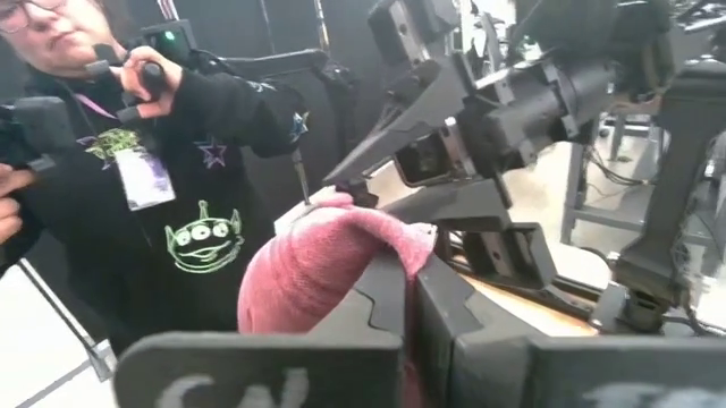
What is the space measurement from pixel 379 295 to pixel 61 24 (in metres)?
0.66

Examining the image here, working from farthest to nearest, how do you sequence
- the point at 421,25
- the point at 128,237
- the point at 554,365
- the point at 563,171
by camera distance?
the point at 563,171 → the point at 128,237 → the point at 421,25 → the point at 554,365

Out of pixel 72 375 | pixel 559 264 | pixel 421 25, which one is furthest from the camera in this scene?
pixel 72 375

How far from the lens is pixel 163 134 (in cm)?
56.5

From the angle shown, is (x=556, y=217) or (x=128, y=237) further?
(x=556, y=217)

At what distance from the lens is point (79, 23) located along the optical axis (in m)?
0.53

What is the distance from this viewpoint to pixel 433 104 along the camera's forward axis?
0.595 feet

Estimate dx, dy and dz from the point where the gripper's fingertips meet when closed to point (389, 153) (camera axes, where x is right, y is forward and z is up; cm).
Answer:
(0.3, 7.2, 4.2)

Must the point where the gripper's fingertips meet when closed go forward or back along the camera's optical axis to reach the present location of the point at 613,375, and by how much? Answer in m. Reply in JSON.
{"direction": "back", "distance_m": 0.075}

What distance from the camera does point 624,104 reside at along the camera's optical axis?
0.849ft

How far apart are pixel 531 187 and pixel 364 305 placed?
2.79 meters

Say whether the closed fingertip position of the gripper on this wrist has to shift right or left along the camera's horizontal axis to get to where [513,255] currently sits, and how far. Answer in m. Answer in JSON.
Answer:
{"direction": "right", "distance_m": 0.078}

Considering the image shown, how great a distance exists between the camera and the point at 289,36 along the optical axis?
2.35 m

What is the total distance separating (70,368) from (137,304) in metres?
1.57

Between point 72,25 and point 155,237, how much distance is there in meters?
0.33

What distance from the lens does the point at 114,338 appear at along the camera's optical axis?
0.67m

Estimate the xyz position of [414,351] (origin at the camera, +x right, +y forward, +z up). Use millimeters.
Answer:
(12, 84, -35)

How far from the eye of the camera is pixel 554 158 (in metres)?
2.86

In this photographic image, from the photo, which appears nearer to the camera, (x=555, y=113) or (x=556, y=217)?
(x=555, y=113)

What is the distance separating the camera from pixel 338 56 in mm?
2621

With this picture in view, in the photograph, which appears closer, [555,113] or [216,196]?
[555,113]

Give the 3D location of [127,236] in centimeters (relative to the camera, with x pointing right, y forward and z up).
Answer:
(-37.2, 57.9, -5.5)

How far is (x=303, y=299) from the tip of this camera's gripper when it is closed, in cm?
3.1

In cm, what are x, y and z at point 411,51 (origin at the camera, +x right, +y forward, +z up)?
(2.8, 20.4, 8.4)

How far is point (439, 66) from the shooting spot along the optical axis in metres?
0.18

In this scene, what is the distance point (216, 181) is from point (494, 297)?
22.09 inches

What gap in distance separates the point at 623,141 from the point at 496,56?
1063mm
